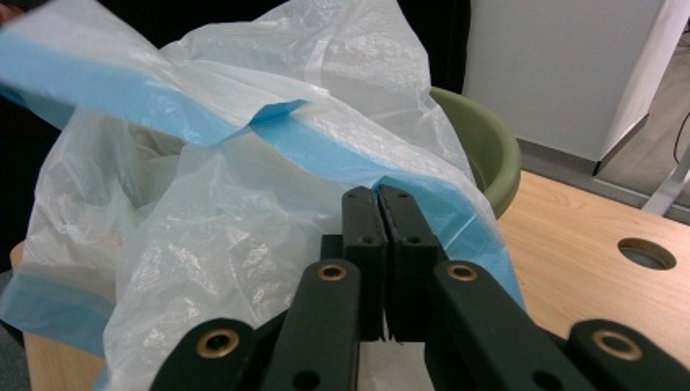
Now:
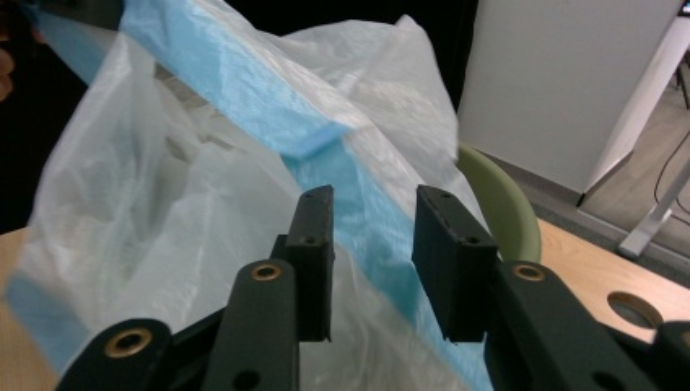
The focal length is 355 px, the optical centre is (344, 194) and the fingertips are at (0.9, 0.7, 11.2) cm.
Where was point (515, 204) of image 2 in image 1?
[497, 133]
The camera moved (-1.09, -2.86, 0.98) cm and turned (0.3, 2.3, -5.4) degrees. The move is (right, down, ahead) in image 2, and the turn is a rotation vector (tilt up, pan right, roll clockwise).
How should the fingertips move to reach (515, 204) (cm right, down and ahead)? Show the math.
Match in image 1: (497, 133)
Lens distortion: small
Without the rotation = (497, 133) rotated by (-0.3, -2.3, 5.4) degrees = (485, 150)
Shift in y = 150 − 204 = -54 px
Pixels from centre = 150 − 194 = -44 px
Depth = (focal length × move down − pixels from centre × move ahead) / shift = (355 × (-2.86) − (-44) × 0.98) / (-54) = (-1015.3 − (-43.12)) / (-54) = -972.18 / (-54) = 18.0 cm
Right of the camera = (x − centre x) × depth / focal length = (515 − 344) × 18.0 / 355 = 8.7 cm
Down from the camera = (y − centre y) × depth / focal length = (204 − 194) × 18.0 / 355 = 0.5 cm
From the fingertips = (right, down, depth) − fingertips = (8.7, 0.5, 18.0) − (0.9, 0.7, 11.2) = (7.8, -0.2, 6.8) cm
Would closing now pinch that exact spot? no
